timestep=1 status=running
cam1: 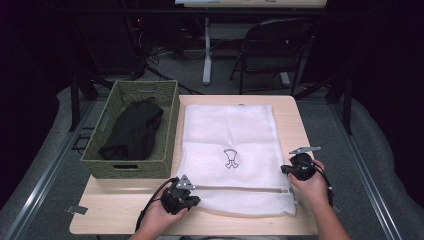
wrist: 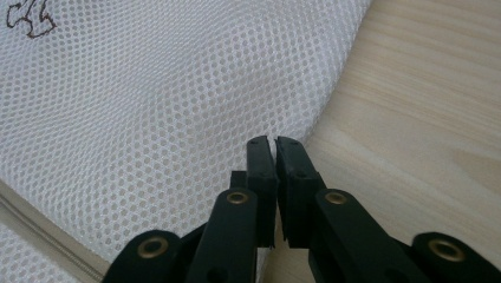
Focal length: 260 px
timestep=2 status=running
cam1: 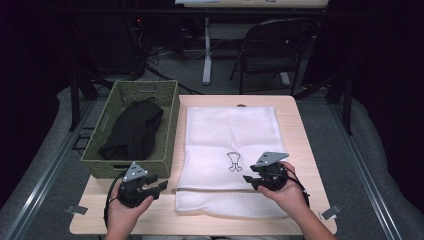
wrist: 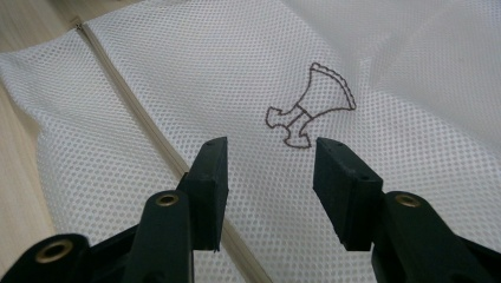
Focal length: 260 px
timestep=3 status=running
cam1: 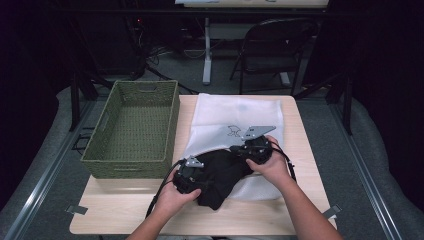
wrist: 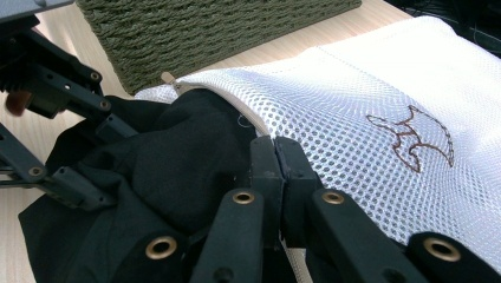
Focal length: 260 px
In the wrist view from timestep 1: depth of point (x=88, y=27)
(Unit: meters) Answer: 0.167 m
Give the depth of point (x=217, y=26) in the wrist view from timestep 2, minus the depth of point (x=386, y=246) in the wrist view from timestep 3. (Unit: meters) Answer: 0.199 m
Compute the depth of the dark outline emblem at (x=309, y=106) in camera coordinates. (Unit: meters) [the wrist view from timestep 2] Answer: 0.204 m
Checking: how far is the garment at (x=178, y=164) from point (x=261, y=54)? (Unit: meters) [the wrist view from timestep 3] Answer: 0.227 m
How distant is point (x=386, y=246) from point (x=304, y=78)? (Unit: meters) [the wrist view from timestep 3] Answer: 0.246 m
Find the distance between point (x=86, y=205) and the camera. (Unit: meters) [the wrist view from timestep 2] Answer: 0.163 m
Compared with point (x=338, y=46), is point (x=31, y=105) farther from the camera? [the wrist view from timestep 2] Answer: nope
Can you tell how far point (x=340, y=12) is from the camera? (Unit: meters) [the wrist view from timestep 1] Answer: 0.144 m
